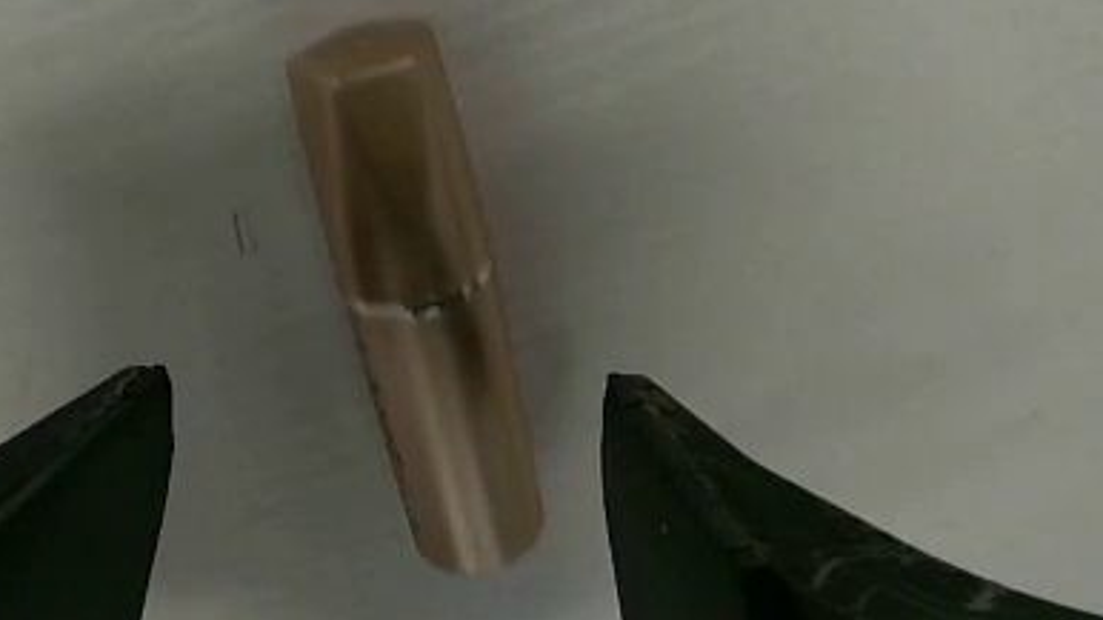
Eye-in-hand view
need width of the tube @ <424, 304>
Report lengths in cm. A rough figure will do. 2 cm
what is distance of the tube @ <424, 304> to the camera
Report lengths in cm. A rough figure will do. 15 cm
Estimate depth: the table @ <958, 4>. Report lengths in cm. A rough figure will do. 16 cm
